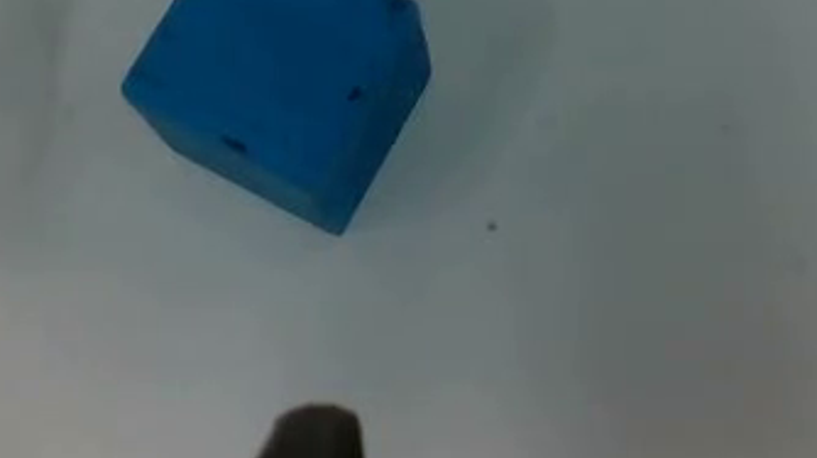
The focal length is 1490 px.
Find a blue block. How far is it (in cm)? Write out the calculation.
Pixel: (280, 72)
Opposite edges: (169, 8), (397, 131)
Size in the image = √((397 − 169)² + (131 − 8)²) = 259 px
Physical size ≈ 6.2 cm
Distance = focal length × physical size ÷ size in the image = 1490 × 6.2 ÷ 259 = 35.7 cm
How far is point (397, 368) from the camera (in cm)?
35.3
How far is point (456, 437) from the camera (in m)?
0.346
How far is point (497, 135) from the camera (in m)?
0.370
